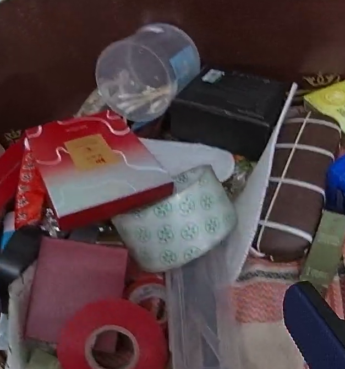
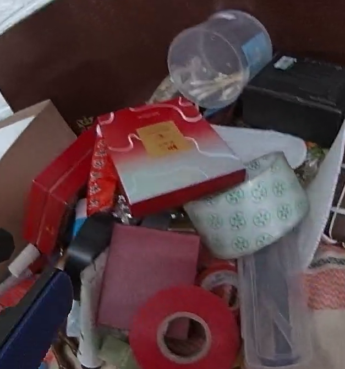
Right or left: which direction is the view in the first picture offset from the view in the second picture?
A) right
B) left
A) right
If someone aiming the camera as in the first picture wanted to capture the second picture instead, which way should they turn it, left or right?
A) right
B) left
B) left
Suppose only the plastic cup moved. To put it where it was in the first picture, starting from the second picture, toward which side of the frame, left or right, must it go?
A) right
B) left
B) left
